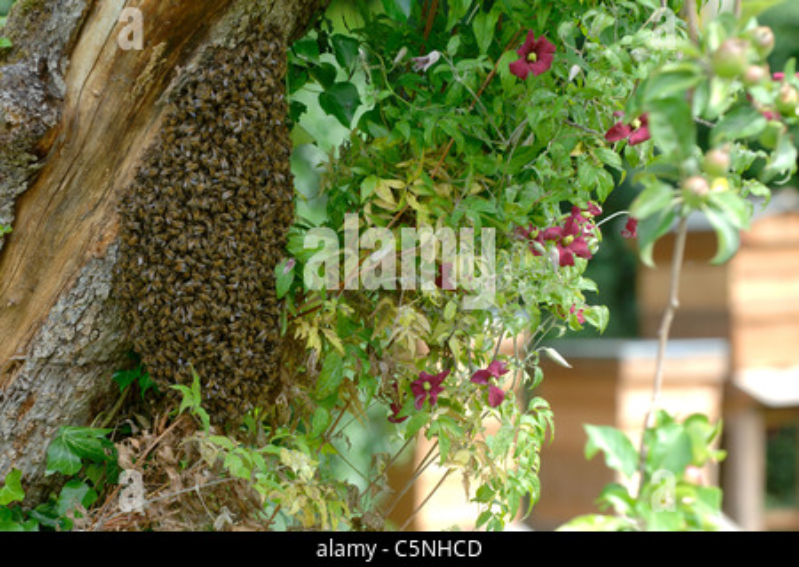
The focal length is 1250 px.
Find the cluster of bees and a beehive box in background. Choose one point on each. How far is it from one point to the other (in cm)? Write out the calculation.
Cluster of bees: pixel (212, 228), depth ~ 139.7 cm
Beehive box in background: pixel (617, 406), depth ~ 259.0 cm
Offset across the image ~ 73.4 cm
Depth offset = 259.0 - 139.7 = 119.3 cm
Straight-line distance = sqrt(offset across the image**2 + depth offset**2) = sqrt(73.4**2 + 119.3**2) = 140.1 cm
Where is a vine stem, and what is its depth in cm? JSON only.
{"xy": [663, 342], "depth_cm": 108.8}
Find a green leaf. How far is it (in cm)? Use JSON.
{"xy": [79, 448], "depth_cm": 145.0}
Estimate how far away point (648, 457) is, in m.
1.077
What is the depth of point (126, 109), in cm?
142.6
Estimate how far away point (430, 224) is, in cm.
146.0
